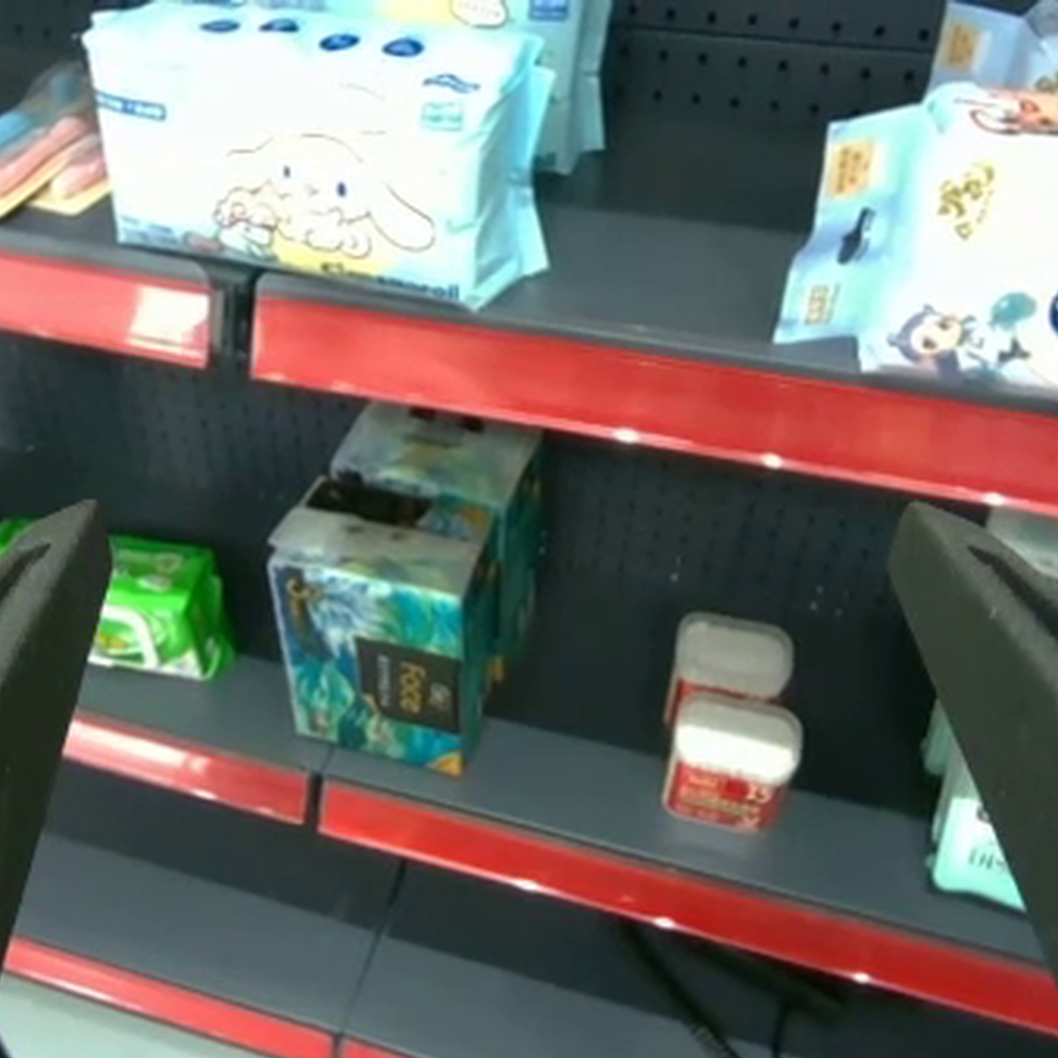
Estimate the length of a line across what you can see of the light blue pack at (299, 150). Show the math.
Physical size: about 20.3 cm
Edge pixels: (104, 131), (529, 173)
Apparent size = sqrt((529 - 104)^2 + (173 - 131)^2) = 427 px
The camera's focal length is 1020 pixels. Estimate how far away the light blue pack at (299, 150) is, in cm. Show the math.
Depth = focal length * physical size / apparent size = 1020 * 20.3 / 427 = 48.5 cm
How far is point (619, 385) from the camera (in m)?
0.46
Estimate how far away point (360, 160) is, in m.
0.45
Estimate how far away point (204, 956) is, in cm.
99.6
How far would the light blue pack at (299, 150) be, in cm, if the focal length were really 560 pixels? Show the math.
Depth = focal length * physical size / apparent size = 560 * 20.3 / 427 = 26.6 cm
